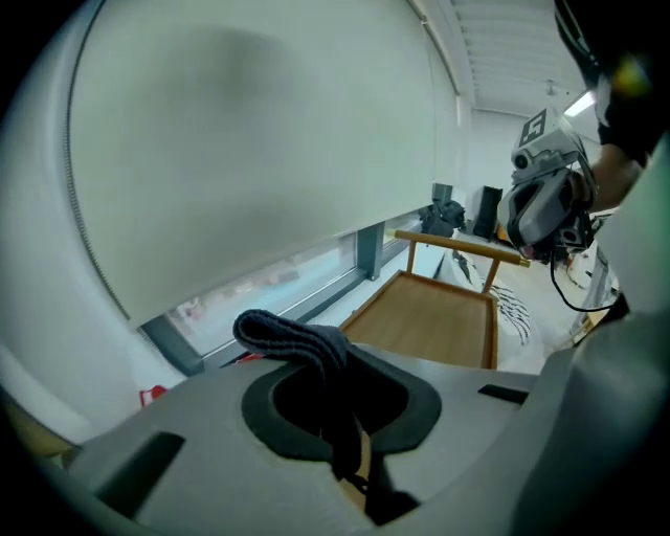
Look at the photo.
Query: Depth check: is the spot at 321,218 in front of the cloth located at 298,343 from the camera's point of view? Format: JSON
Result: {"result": false}
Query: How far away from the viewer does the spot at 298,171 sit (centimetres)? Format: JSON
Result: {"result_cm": 33.3}
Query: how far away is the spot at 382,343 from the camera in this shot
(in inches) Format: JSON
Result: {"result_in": 11.0}
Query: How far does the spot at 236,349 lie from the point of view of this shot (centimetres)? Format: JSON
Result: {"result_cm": 47.8}
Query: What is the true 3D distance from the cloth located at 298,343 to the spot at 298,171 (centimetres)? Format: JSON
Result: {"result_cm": 37.3}
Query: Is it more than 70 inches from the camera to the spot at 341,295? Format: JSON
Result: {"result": false}
